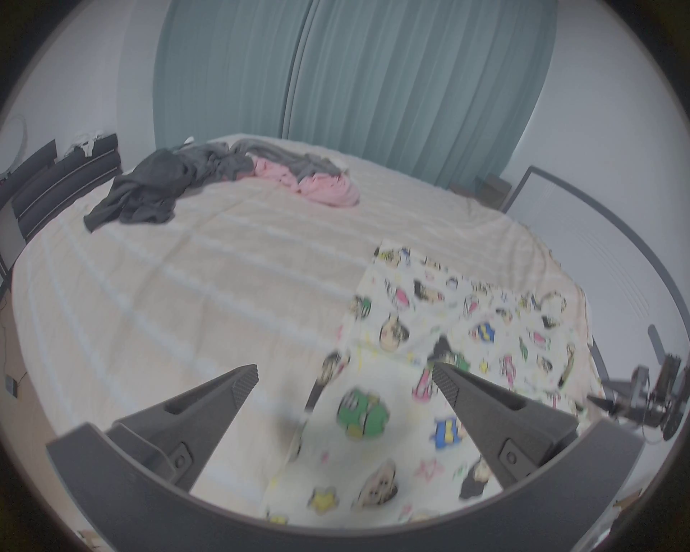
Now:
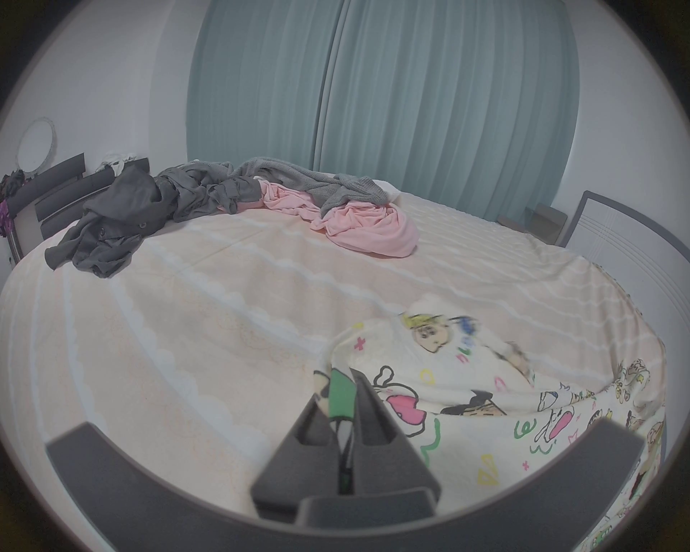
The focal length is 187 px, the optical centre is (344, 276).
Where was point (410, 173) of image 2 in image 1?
[371, 141]
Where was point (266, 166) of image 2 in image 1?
[256, 147]
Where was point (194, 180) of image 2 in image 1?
[205, 157]
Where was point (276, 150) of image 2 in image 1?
[247, 118]
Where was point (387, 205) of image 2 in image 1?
[339, 175]
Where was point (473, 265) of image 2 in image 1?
[398, 213]
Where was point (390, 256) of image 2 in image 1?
[339, 206]
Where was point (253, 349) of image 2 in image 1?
[275, 241]
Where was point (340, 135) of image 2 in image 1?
[308, 105]
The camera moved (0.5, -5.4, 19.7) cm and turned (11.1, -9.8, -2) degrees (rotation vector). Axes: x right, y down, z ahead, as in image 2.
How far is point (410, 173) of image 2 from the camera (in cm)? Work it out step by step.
In image 1: (371, 141)
Lens distortion: too large to triangulate
Depth by eye: about 107.6 cm
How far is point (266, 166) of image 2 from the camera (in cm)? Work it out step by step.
In image 1: (256, 147)
Lens distortion: too large to triangulate
Depth by eye: about 34.1 cm
